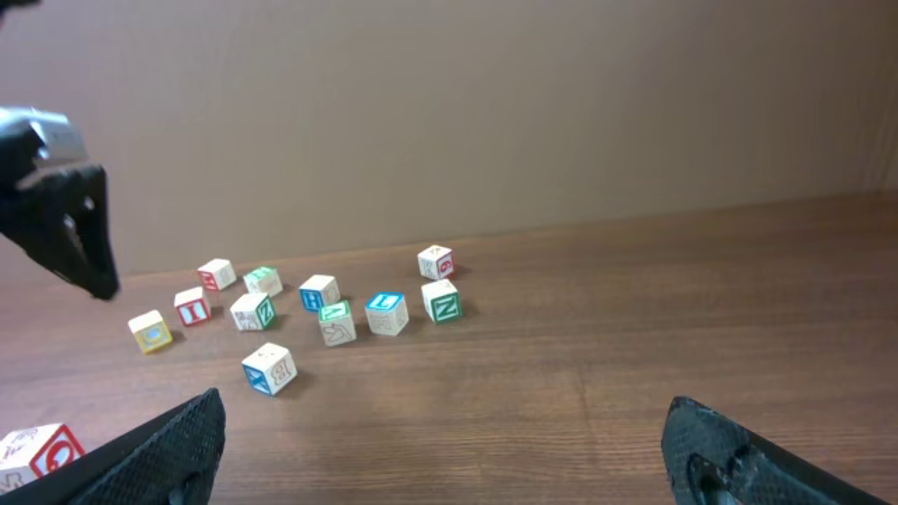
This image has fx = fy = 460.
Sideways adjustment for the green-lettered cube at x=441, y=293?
0.6 centimetres to the left

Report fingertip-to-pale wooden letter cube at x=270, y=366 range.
33.1 centimetres

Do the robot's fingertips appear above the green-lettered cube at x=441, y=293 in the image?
no

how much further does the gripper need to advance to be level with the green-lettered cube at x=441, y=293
32.0 centimetres

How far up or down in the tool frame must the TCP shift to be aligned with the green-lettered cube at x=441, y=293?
15.4 centimetres down

